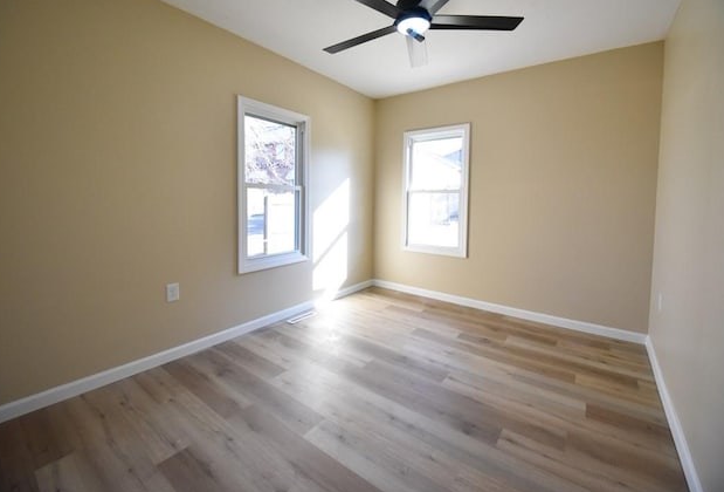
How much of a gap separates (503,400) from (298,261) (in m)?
2.29

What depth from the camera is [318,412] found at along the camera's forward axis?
1.93m

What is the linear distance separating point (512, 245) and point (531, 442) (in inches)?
88.2

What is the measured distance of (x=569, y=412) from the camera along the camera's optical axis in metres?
1.98

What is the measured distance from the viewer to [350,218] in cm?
428

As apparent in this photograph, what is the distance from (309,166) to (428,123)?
1.59 metres

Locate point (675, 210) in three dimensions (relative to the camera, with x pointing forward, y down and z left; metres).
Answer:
(2.18, -0.23, -2.01)

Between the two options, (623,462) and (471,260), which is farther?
(471,260)

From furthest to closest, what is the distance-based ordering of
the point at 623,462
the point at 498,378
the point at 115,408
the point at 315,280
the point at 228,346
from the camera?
1. the point at 315,280
2. the point at 228,346
3. the point at 498,378
4. the point at 115,408
5. the point at 623,462

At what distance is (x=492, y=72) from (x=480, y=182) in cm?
113

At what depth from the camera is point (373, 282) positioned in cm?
479

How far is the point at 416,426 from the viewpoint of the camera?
6.00 ft

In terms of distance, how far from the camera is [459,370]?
2439mm

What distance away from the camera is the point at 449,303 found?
4001 millimetres

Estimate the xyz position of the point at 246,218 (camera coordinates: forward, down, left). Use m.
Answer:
(2.97, -0.25, 1.04)

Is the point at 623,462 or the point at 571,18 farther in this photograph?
the point at 571,18

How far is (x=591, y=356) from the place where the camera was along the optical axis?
271cm

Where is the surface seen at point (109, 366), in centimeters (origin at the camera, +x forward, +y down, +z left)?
(219, 80, 168)

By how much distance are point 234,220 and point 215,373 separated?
1.24 metres

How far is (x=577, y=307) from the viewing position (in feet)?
10.7

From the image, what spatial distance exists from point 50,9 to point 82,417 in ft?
7.52

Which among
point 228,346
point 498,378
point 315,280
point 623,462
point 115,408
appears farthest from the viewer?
point 315,280

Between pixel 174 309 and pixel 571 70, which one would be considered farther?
pixel 571 70
